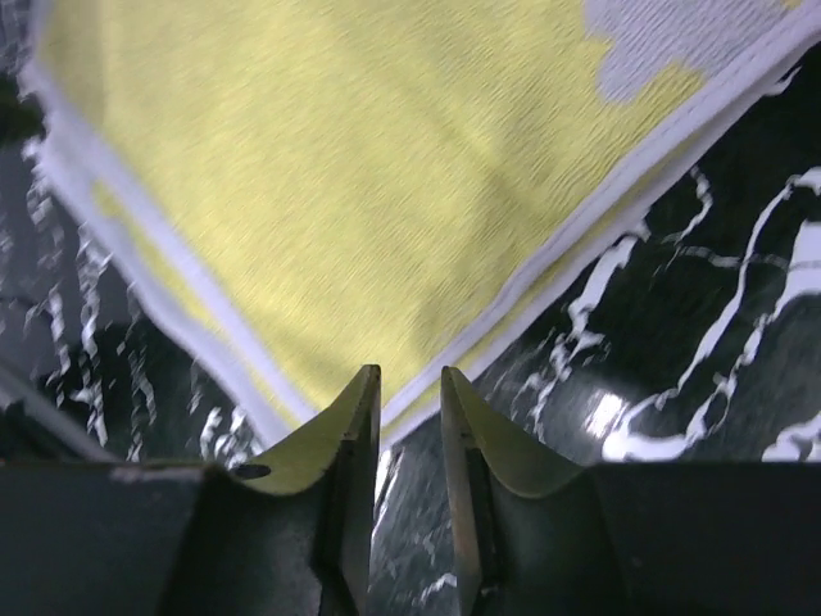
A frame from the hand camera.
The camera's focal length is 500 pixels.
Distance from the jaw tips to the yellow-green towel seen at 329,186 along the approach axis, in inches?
3 in
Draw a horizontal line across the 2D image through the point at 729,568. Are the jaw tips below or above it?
above
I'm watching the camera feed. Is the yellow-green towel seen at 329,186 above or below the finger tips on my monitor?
above
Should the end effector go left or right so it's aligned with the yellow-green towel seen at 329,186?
left
